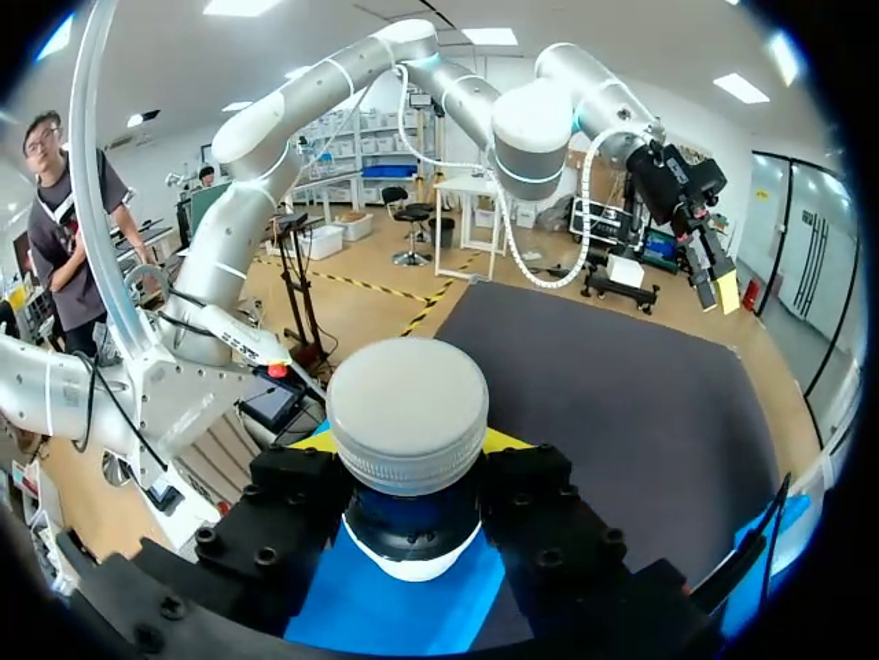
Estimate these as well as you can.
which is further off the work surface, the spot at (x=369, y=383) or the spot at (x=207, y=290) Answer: It's the spot at (x=369, y=383).
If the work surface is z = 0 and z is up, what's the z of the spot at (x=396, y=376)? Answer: It's 8.3 inches up.
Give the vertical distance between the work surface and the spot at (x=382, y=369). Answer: It's 8.3 inches up.
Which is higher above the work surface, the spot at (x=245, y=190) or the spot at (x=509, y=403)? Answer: It's the spot at (x=245, y=190).
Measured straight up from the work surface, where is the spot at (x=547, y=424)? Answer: It's 0.0 inches up.
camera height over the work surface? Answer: It's 10.6 inches up.
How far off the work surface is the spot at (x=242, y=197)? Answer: Its height is 8.3 inches.
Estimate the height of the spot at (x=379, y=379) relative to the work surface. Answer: Its height is 8.3 inches.
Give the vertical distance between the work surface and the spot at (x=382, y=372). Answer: It's 8.3 inches up.
